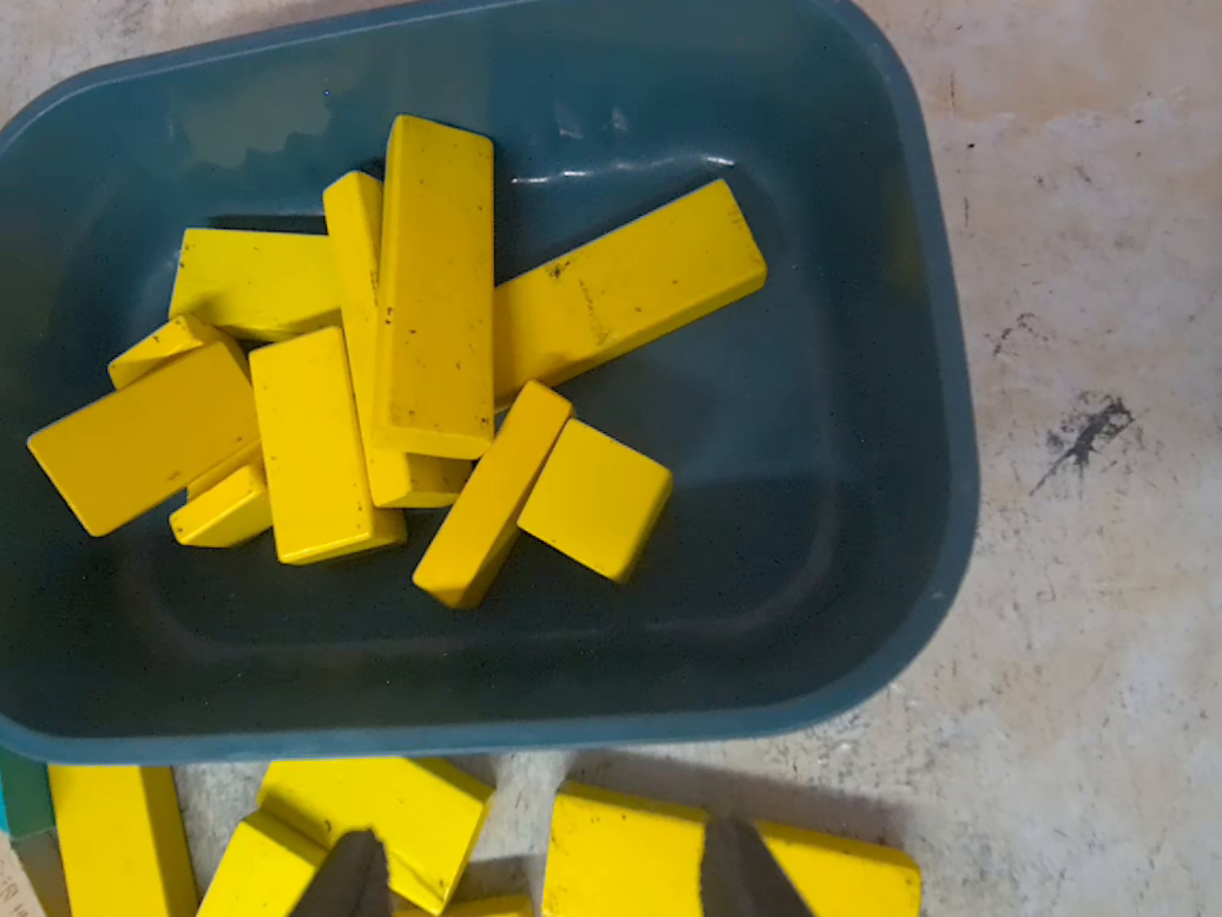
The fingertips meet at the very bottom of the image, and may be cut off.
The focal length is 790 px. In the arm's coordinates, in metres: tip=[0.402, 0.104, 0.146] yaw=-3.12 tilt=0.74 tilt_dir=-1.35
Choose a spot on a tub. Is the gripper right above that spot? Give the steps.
Tub: pixel (619, 713)
Going straight down, the gripper lands at: (620, 763)
Error right in the picture ≈ 0.005 m
Error up in the picture ≈ 0.016 m
Picture right, in the arm's axes = (cos(yaw), sin(yaw)) = (cos(-3.12), sin(-3.12)) = (-1.000, -0.022)
Picture up, in the arm's axes = (-sin(yaw), cos(yaw)) = (0.022, -1.000)
Move = error right * picture right + error up * picture up = 0.005 * (-1.000, -0.022) + 0.016 * (0.022, -1.000) = (-0.005, -0.016) m
Goal = tip + move = (0.402, 0.104) + (-0.005, -0.016) = (0.397, 0.088) m
Length of the move = sqrt((-0.005)^2 + (-0.016)^2) = 0.017 m
Lined up (within 0.02 m)? 0.017 < 0.02, so yes
